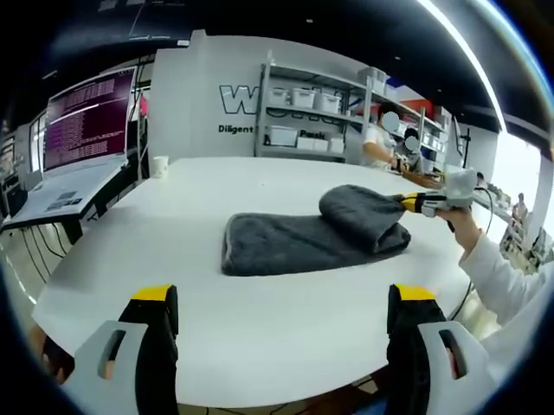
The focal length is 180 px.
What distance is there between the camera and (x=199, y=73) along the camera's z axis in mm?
1969

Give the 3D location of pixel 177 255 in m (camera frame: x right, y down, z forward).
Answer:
(-0.171, 0.080, 0.262)

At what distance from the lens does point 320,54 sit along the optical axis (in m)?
2.29

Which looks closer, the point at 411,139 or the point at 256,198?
the point at 256,198

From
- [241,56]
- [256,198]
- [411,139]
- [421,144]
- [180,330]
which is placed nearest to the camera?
[180,330]

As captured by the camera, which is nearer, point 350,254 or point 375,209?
point 350,254

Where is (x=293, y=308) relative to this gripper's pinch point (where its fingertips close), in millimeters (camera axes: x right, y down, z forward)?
(18, 75, 79)

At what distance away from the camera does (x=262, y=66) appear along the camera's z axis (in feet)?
7.21

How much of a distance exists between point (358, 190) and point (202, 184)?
0.50 m

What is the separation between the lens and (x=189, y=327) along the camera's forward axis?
15.5cm

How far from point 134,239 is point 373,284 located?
0.44 m

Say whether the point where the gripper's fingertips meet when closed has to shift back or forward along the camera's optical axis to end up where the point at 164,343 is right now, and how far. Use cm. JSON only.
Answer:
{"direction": "back", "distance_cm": 7.1}

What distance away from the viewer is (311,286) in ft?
0.79

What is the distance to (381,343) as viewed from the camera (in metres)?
0.15

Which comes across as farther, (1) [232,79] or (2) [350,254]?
(1) [232,79]

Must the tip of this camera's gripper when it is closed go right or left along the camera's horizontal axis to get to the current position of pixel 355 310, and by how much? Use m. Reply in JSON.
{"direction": "right", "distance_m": 0.101}

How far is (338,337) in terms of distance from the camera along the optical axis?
6.38 inches

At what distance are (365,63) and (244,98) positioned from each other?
2523 millimetres

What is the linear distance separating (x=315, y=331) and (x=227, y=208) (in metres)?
0.35

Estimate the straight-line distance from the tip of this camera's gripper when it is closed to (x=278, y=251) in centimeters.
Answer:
16.6

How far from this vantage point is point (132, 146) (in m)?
1.94

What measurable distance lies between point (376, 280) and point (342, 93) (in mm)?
3381

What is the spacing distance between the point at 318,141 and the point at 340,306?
8.727ft

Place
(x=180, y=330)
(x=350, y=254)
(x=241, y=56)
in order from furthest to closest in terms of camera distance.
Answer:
1. (x=241, y=56)
2. (x=350, y=254)
3. (x=180, y=330)

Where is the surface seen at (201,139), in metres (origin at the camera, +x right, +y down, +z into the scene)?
(-1.203, -1.032, 2.475)

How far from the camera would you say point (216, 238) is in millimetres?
324

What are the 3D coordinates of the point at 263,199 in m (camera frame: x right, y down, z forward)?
(-0.047, -0.023, 0.518)
